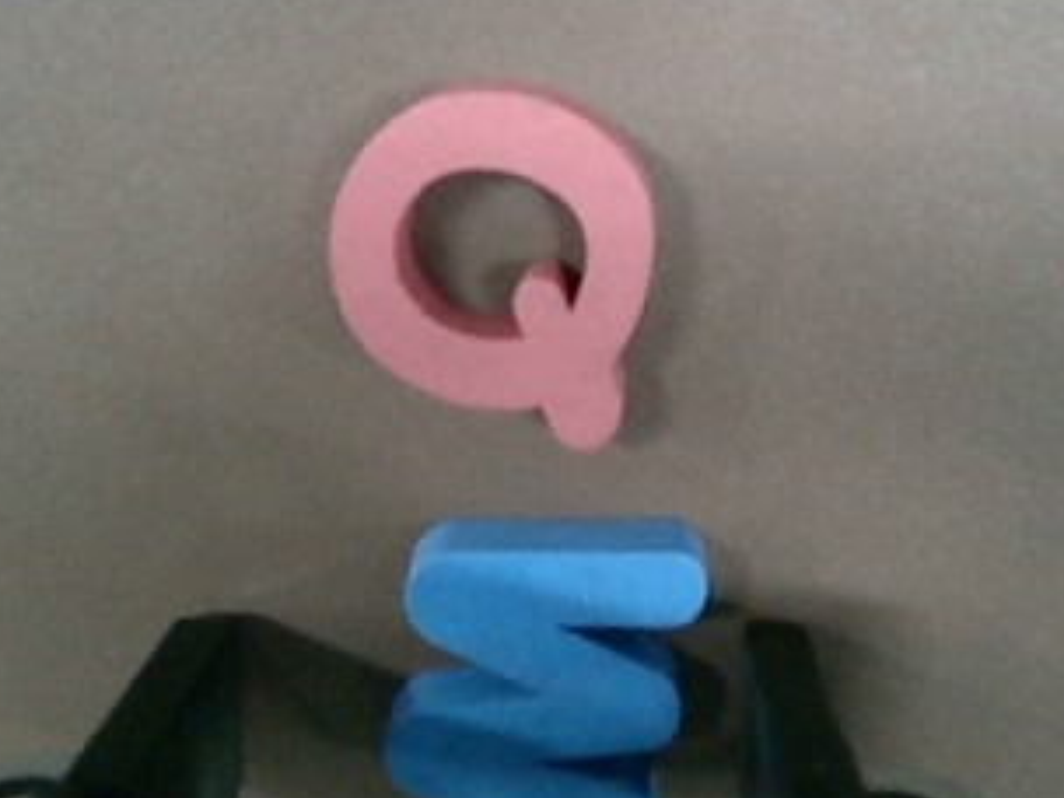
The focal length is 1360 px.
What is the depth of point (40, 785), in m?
0.118
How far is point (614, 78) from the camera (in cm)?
13.6
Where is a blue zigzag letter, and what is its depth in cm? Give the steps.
Location: (533, 743)
Opposite edges: (439, 646), (676, 696)
Size in the image = √((676 − 439)² + (696 − 646)²) = 242 px
Actual size ≈ 2.6 cm
Distance = focal length × actual size / size in the image = 1360 × 2.6 / 242 = 14.6 cm
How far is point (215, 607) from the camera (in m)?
0.151
